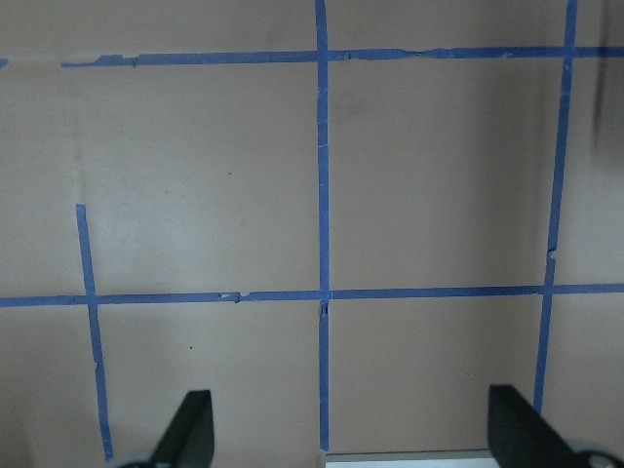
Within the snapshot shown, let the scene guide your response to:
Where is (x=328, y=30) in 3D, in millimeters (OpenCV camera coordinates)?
(13, -193, 429)

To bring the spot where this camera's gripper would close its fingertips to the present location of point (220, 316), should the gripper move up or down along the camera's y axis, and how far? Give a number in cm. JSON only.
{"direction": "down", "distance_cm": 3.0}

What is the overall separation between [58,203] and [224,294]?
0.625ft

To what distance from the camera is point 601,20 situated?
1.412 ft

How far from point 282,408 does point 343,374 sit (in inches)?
3.10

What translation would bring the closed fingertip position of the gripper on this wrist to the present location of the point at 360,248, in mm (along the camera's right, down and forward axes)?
(36, -43, 311)

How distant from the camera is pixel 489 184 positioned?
0.460 metres

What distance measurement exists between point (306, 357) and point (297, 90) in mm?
279

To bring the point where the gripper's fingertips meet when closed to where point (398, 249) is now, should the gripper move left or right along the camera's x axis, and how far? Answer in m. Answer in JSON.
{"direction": "right", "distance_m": 0.076}

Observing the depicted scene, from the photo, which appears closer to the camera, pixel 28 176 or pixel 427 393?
pixel 28 176

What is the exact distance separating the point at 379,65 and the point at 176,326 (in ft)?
1.108

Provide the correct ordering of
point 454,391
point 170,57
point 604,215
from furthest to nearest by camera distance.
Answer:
point 454,391 > point 604,215 > point 170,57

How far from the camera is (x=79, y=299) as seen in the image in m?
0.477

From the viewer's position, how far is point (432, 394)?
19.86 inches

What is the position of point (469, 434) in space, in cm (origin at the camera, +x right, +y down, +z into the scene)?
(17.7, 22.8, 51.5)

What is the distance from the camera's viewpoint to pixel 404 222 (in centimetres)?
46.7

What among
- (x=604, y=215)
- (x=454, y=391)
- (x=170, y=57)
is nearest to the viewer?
(x=170, y=57)

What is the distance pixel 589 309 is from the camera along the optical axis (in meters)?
0.487

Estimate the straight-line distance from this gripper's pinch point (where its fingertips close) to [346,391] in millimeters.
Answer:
362

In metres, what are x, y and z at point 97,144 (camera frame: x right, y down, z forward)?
(-0.213, -0.088, 0.447)

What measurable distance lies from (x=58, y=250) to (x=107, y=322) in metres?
0.091

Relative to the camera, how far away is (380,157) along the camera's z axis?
1.486ft

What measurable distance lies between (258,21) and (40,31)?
0.207 m

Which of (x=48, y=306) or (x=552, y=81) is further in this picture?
(x=48, y=306)

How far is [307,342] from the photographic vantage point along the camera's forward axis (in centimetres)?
49.1

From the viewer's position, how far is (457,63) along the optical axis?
0.437 meters
